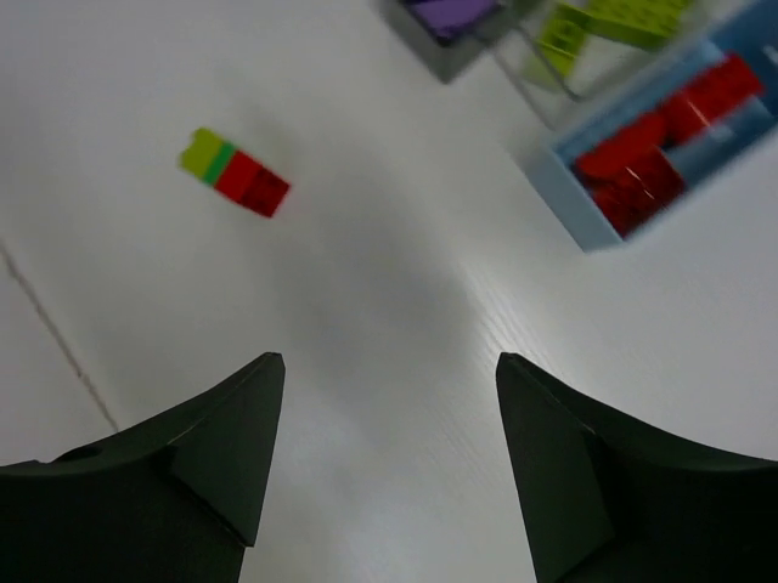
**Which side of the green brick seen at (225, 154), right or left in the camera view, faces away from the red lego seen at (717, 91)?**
left

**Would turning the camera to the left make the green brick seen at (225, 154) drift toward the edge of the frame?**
no

